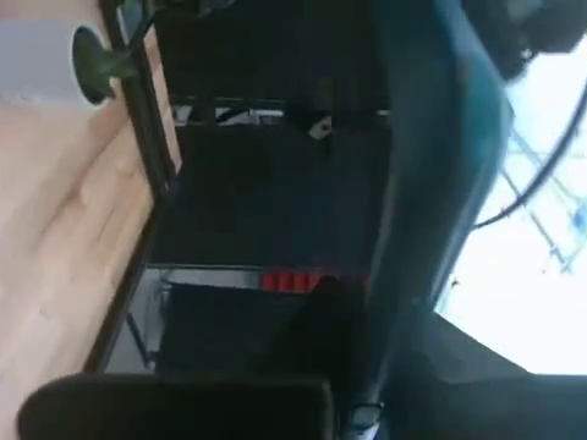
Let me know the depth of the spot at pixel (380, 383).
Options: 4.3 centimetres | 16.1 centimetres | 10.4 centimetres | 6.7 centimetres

6.7 centimetres

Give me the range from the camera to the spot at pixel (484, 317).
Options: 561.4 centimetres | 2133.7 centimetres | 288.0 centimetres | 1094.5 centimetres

288.0 centimetres

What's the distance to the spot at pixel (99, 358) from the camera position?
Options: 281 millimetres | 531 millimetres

531 millimetres

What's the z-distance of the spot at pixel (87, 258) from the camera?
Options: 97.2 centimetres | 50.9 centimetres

50.9 centimetres

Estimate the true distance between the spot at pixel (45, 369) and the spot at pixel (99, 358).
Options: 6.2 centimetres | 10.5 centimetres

10.5 centimetres

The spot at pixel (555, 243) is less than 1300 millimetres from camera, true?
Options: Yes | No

No

